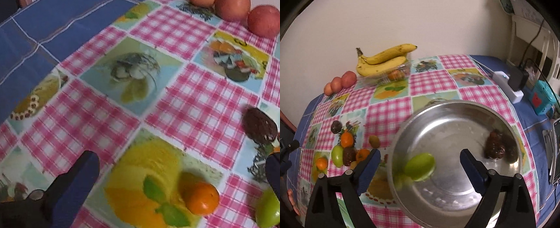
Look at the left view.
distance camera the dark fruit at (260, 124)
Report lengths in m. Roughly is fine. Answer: About 0.21 m
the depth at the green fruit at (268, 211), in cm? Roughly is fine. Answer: About 16 cm
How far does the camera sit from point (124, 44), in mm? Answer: About 318 mm
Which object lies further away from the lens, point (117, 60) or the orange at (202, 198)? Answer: Point (117, 60)
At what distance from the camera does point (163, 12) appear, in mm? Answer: About 362 mm
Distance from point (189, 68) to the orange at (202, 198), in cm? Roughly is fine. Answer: About 19 cm
